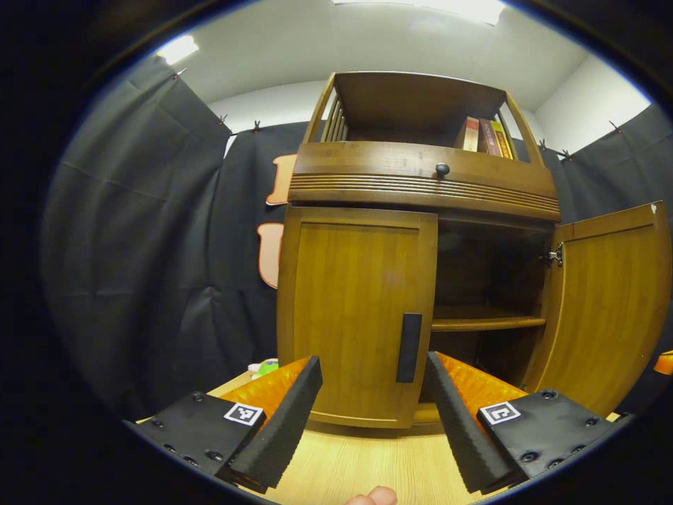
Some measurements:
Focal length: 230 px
front-most of point 266,297, point 434,97	point 434,97
sensor-to-point 390,387 distance	9.2 centimeters
point 216,374 distance from viewpoint	21.9 centimeters
point 237,330/point 357,332 farther from lens	point 237,330
point 181,262 observed depth	20.3 centimeters
d(point 390,387, point 181,262)	23.4 centimeters
distance point 216,374 to point 434,97	42.1 centimeters
point-to-point distance point 357,332–point 237,330	20.7 centimeters
